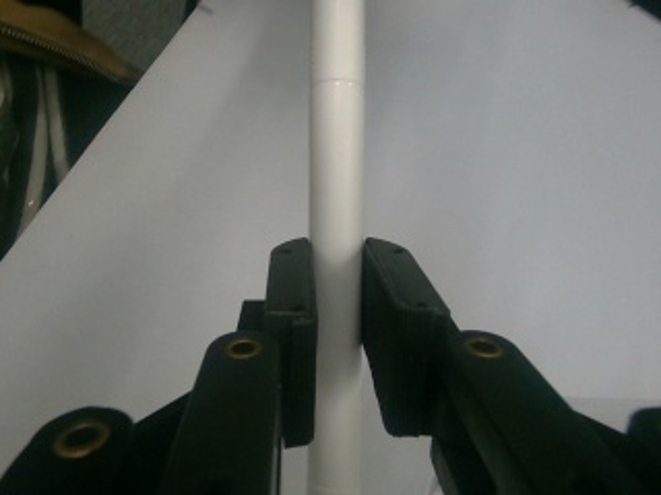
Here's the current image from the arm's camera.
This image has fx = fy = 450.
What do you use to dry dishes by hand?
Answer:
A dish towel
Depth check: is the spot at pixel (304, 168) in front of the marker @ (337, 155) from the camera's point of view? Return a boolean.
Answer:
False
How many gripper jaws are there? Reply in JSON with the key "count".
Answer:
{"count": 2}
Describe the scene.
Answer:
Two black gripper jaws are closed around a smooth white cylinder that has a thin seam near its top. Behind it is a plain, pale surface. In the upper left corner there is a brown item with a zipper and some dark and light material.
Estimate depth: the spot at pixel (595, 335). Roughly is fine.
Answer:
26 cm.
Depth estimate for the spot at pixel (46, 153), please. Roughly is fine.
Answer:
22 cm.
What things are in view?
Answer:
Black gripper, white cylinder, pale surface, brown zippered item
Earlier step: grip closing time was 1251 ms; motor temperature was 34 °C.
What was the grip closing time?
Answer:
The grip closing time was 1251 ms.
